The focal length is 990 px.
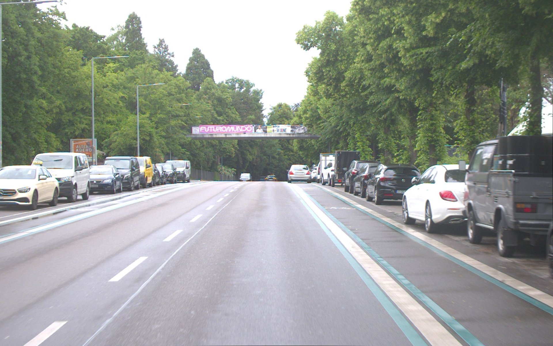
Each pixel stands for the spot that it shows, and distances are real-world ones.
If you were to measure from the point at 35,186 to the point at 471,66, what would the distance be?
1503 centimetres

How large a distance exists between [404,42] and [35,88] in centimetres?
2474

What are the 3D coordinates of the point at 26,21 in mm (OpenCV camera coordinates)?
(-14765, -8743, 58849)

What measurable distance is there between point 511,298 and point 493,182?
643 cm

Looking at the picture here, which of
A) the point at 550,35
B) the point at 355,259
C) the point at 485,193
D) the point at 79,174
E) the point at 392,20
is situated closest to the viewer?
the point at 355,259

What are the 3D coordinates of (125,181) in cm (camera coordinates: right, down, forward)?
(-754, 58, 4980)

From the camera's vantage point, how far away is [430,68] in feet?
138

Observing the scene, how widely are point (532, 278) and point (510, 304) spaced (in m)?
2.56

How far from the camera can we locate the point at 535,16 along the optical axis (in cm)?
2648

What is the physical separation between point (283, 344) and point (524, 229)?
831 cm

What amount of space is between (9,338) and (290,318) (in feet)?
8.43

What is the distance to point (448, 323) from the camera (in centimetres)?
906

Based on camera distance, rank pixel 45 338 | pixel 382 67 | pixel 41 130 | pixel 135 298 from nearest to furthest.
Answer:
pixel 45 338 < pixel 135 298 < pixel 382 67 < pixel 41 130

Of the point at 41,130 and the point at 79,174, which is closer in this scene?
the point at 79,174

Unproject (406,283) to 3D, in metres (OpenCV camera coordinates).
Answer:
(1.58, 1.35, 11.80)

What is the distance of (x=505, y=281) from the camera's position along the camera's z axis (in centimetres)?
1229

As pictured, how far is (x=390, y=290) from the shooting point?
11.3 m

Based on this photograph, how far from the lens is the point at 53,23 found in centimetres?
6800

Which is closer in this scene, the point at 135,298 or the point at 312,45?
the point at 135,298

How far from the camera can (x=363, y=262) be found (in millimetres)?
14401

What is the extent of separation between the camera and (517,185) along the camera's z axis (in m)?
15.3

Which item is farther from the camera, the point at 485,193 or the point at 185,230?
the point at 185,230

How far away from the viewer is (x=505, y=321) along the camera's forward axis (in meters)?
9.27
